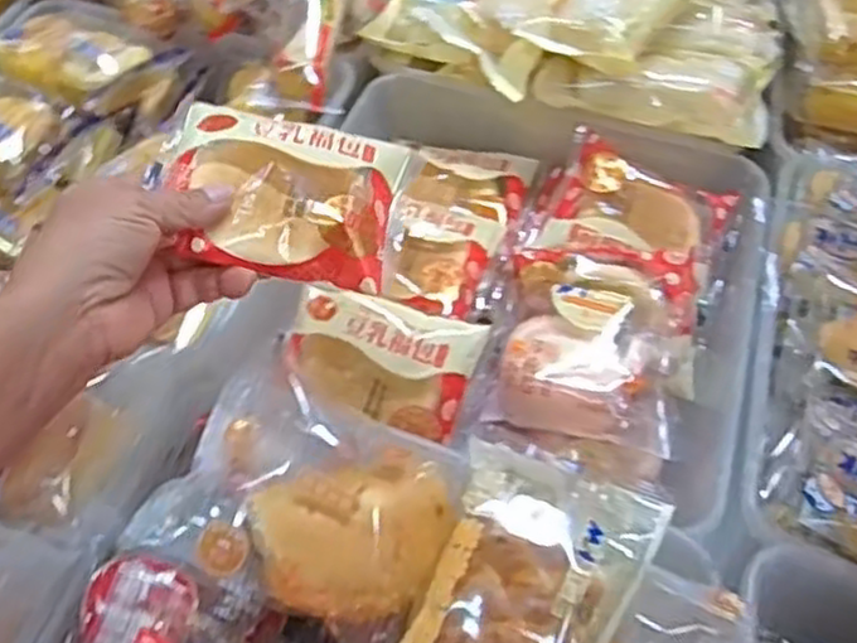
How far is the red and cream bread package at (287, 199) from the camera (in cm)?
41.3
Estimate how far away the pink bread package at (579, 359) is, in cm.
52.3
